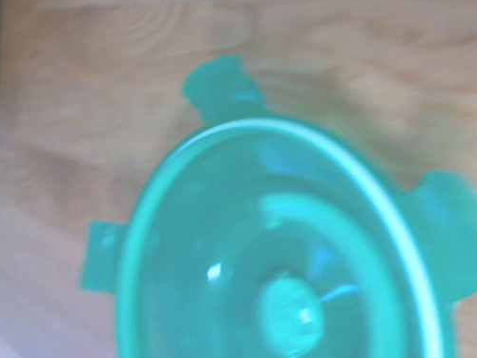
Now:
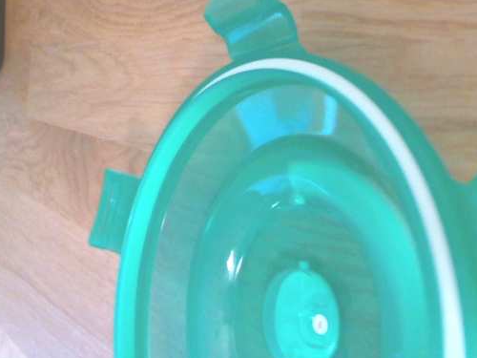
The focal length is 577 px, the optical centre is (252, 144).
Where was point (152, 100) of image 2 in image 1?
[131, 135]
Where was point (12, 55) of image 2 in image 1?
[2, 86]
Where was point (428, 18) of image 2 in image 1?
[328, 99]
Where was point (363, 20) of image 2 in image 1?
[288, 94]
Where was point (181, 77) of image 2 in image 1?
[156, 120]
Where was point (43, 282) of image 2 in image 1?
[26, 280]
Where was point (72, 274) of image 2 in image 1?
[54, 273]
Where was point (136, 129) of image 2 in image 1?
[117, 157]
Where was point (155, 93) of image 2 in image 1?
[134, 130]
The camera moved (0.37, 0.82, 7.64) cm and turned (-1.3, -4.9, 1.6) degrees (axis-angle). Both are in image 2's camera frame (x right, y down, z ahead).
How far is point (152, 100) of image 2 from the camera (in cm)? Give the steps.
Match in image 1: (131, 135)
Lens distortion: small
Without the rotation = (131, 135) rotated by (1.3, 4.9, -1.6) degrees = (181, 125)
Shift in x = 181 - 152 = 29 px
Pixels from centre = 181 - 252 = -71 px
Depth = (focal length * move right - pixels from centre * move ahead) / shift = (577 * 0.37 - (-71) * 7.64) / 29 = (213.49 - (-542.44)) / 29 = 755.93 / 29 = 26.1 cm
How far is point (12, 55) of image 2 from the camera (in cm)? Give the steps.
Match in image 1: (2, 86)
Lens distortion: small
Without the rotation = (2, 86) rotated by (1.3, 4.9, -1.6) degrees = (57, 81)
Shift in x = 57 - 12 = 45 px
Pixels from centre = 57 - 252 = -195 px
Depth = (focal length * move right - pixels from centre * move ahead) / shift = (577 * 0.37 - (-195) * 7.64) / 45 = (213.49 - (-1489.8)) / 45 = 1703.29 / 45 = 37.9 cm
